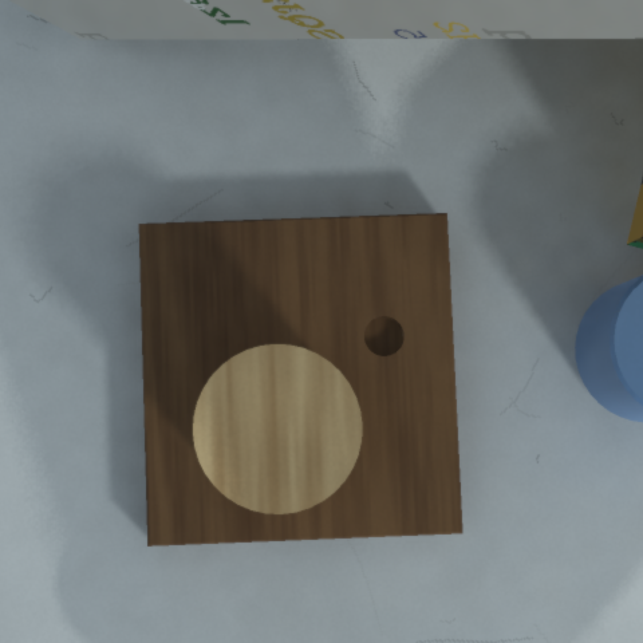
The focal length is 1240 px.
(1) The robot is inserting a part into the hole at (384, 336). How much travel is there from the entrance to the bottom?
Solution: ~4 mm
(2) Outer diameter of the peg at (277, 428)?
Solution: ~35 mm
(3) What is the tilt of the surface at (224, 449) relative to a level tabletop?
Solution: ~0 deg
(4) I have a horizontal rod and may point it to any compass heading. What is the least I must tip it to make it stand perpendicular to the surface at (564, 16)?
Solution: ~0 deg
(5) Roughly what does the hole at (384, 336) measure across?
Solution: ~9 mm
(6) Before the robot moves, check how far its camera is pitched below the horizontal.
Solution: ~85 deg
